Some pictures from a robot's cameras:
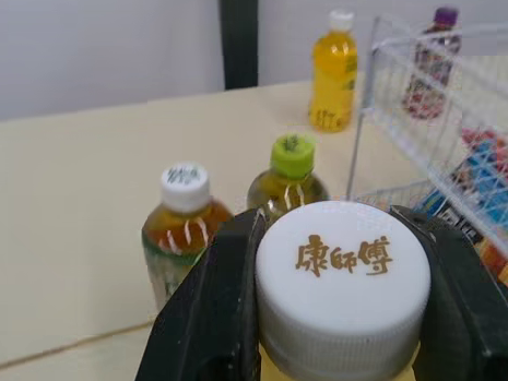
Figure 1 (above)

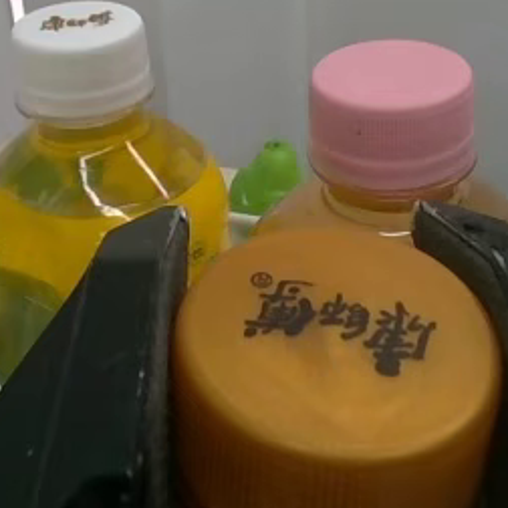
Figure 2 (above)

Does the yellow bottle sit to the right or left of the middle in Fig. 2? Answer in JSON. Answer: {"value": "left"}
